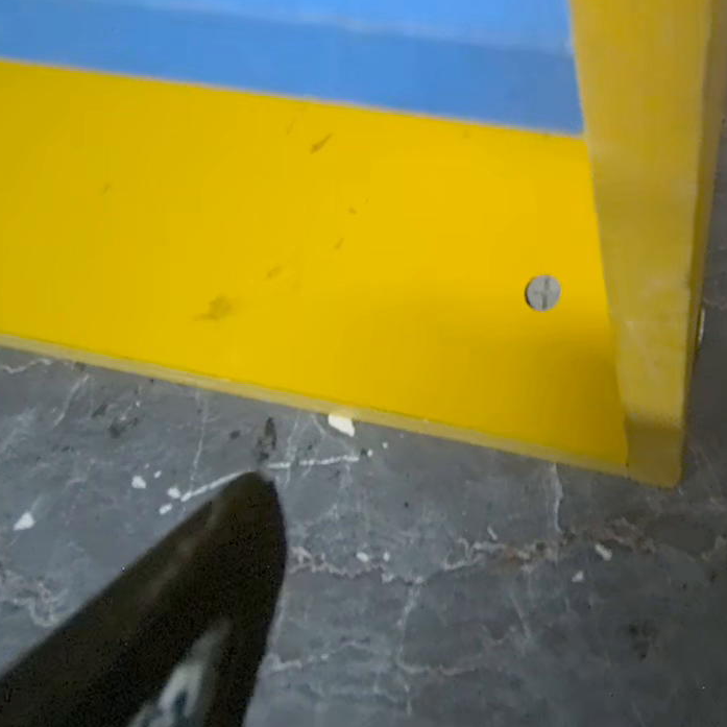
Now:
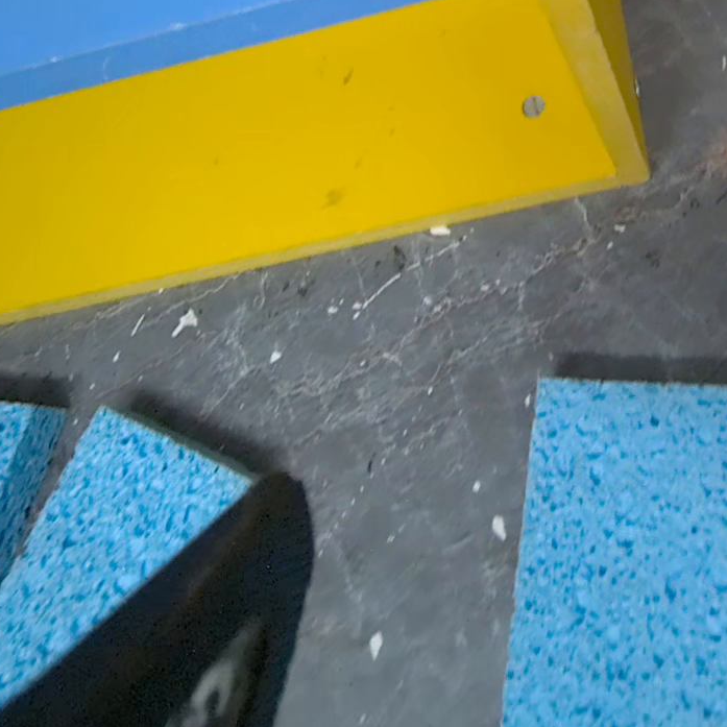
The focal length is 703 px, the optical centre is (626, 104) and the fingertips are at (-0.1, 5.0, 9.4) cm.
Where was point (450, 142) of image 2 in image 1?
[408, 296]
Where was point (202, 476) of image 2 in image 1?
out of view
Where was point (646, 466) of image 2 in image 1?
out of view
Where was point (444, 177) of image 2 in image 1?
[379, 346]
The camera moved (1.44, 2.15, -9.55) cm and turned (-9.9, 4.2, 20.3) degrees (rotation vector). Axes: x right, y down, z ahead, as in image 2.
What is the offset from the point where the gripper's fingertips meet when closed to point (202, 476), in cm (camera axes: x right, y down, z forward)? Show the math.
Same point in image 1: out of view, so can't triangulate
Depth ≈ 24.9 cm
Right of the camera ≈ -15.0 cm
Down from the camera ≈ 12.3 cm
Offset = (right, down, depth) − fingertips = (-15.0, 12.3, 24.9) − (-0.1, 5.0, 9.4) = (-14.9, 7.3, 15.5) cm
Between the fingers? no
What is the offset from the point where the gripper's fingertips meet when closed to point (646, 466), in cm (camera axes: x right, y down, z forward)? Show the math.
Same point in image 1: out of view, so can't triangulate
Depth ≈ 23.1 cm
Right of the camera ≈ 0.7 cm
Down from the camera ≈ 11.2 cm
Offset = (right, down, depth) − fingertips = (0.7, 11.2, 23.1) − (-0.1, 5.0, 9.4) = (0.8, 6.2, 13.7) cm
Between the fingers? no
